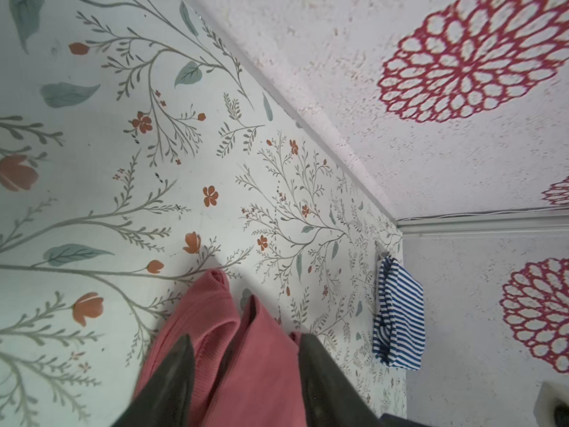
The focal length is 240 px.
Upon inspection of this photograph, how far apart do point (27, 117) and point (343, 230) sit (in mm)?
371

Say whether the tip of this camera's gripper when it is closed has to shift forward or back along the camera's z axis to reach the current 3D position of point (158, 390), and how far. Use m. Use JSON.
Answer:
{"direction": "back", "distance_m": 0.032}

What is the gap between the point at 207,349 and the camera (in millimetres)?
148

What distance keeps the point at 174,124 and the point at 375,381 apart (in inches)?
19.23

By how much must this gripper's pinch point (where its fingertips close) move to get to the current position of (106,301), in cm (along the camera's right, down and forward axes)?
(-8.9, -0.2, 3.2)

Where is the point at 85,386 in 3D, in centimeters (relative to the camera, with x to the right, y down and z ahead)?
(-10.7, 8.7, 11.5)

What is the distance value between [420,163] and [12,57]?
21.03 inches

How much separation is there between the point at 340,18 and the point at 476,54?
15.1cm

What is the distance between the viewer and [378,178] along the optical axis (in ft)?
1.75

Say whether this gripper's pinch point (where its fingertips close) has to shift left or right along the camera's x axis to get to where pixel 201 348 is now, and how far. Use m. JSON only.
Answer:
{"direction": "left", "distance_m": 0.039}

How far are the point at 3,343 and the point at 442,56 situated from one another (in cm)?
41.3

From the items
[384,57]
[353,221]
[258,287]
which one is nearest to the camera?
[258,287]

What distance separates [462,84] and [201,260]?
35.6cm

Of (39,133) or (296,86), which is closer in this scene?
(39,133)

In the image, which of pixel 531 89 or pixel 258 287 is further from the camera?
pixel 531 89

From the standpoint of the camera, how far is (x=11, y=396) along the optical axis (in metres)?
0.09

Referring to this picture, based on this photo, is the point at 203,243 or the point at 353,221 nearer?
the point at 203,243

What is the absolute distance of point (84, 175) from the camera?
0.12 metres

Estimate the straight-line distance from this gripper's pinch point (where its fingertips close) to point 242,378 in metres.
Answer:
0.09

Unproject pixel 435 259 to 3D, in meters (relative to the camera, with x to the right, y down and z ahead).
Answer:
(0.379, 0.111, 0.679)

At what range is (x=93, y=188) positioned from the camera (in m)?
0.12

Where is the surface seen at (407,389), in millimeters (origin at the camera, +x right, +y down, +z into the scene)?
(291, 400, 634)

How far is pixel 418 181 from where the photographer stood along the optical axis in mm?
536

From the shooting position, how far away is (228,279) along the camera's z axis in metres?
0.20

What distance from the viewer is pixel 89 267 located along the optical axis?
120mm

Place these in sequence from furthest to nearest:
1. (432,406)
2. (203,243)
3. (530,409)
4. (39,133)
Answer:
(432,406) > (530,409) > (203,243) > (39,133)

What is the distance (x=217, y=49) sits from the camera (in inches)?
8.34
